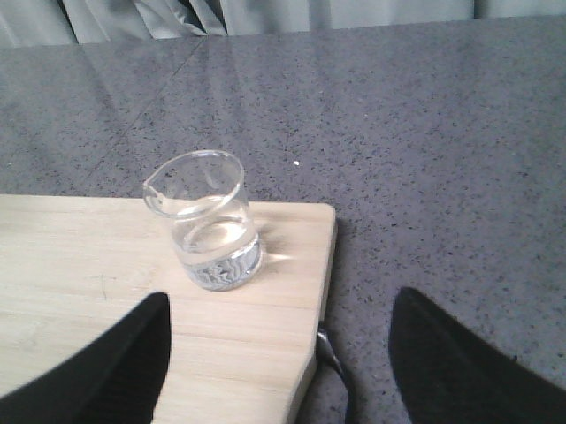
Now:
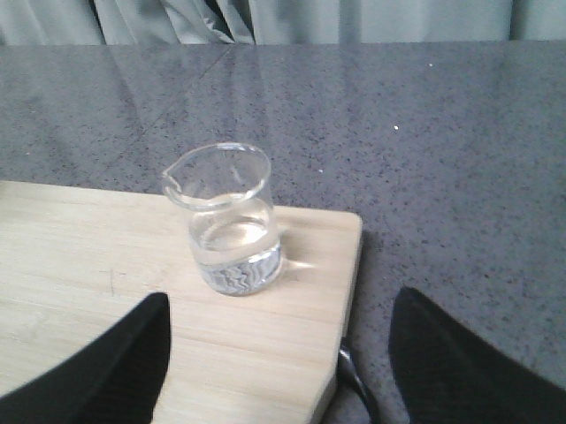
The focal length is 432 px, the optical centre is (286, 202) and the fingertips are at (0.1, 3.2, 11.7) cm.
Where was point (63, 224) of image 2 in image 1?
[51, 234]
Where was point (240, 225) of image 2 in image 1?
[221, 224]
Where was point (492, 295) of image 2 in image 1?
[455, 271]
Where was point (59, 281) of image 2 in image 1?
[53, 289]
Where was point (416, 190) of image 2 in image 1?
[386, 176]
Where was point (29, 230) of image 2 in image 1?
[19, 241]
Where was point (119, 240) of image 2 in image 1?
[108, 246]
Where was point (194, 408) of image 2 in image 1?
[187, 397]
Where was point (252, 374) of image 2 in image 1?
[238, 361]
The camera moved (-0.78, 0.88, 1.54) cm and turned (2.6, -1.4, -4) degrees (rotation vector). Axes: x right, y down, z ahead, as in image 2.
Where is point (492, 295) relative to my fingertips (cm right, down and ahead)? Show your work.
Match in image 1: (455, 271)
Lens distortion: small
Without the rotation = (455, 271) rotated by (-2.6, 1.4, 4) degrees = (463, 304)
Disparity in x = 463 - 492 = -29 px
Pixels from centre = 463 - 286 = 177 px
Depth = (focal length · move right - pixels from centre · move ahead) / disparity = (432 · (-0.78) - 177 · 1.54) / (-29) = (-336.96 - 272.58) / (-29) = -609.54 / (-29) = 21.0 cm
Right of the camera = (x - centre x) · depth / focal length = (492 - 286) · 21.0 / 432 = 10.0 cm
Down from the camera = (y - centre y) · depth / focal length = (295 - 202) · 21.0 / 432 = 4.5 cm
Offset = (right, down, depth) - fingertips = (10.0, 4.5, 21.0) - (0.1, 3.2, 11.7) = (9.9, 1.3, 9.3) cm
If I closed now, would that point be between the fingertips? no
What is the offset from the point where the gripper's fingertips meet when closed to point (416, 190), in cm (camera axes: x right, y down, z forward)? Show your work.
Match in image 1: (386, 176)
Lens distortion: small
Without the rotation = (386, 176) rotated by (-2.6, 1.4, 4) degrees = (398, 203)
Disparity in x = 398 - 416 = -18 px
Pixels from centre = 398 - 286 = 112 px
Depth = (focal length · move right - pixels from centre · move ahead) / disparity = (432 · (-0.78) - 112 · 1.54) / (-18) = (-336.96 - 172.48) / (-18) = -509.44 / (-18) = 28.3 cm
Right of the camera = (x - centre x) · depth / focal length = (416 - 286) · 28.3 / 432 = 8.5 cm
Down from the camera = (y - centre y) · depth / focal length = (190 - 202) · 28.3 / 432 = -0.8 cm
Offset = (right, down, depth) - fingertips = (8.5, -0.8, 28.3) - (0.1, 3.2, 11.7) = (8.4, -4.0, 16.6) cm
If I closed now, would that point be between the fingertips? no
